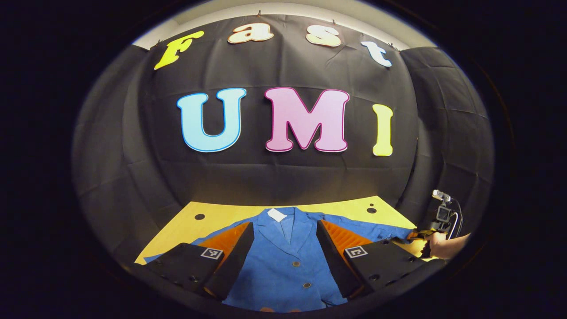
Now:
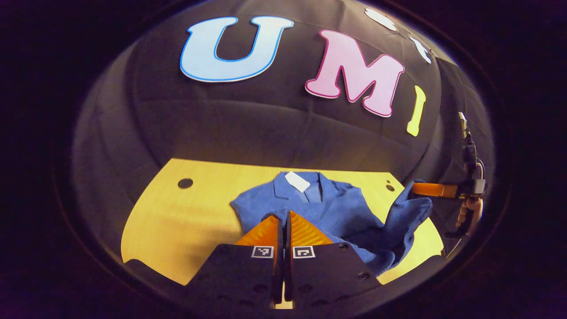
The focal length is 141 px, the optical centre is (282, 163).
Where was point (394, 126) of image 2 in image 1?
[359, 154]
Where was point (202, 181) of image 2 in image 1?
[211, 215]
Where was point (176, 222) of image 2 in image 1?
[189, 237]
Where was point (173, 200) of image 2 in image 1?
[189, 227]
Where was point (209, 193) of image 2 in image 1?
[214, 223]
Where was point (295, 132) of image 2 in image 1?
[268, 180]
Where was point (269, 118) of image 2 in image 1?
[247, 173]
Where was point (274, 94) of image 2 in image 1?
[245, 156]
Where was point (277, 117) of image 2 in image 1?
[251, 171]
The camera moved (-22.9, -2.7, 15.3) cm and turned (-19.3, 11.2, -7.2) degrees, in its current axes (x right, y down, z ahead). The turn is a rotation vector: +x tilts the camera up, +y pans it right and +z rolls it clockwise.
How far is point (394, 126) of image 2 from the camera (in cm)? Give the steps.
In image 1: (359, 154)
Lens distortion: too large to triangulate
Estimated depth ≈ 47.2 cm
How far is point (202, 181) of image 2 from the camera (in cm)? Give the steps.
In image 1: (211, 215)
Lens distortion: too large to triangulate
Estimated depth ≈ 43.7 cm
